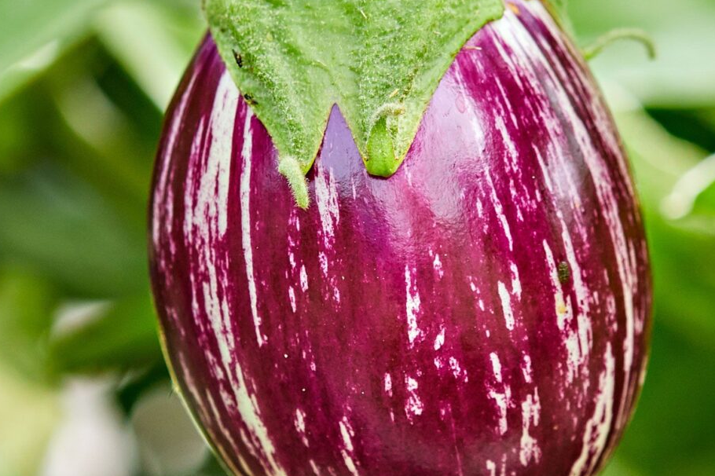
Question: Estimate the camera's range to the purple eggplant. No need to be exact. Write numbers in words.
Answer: four hundred four millimetres

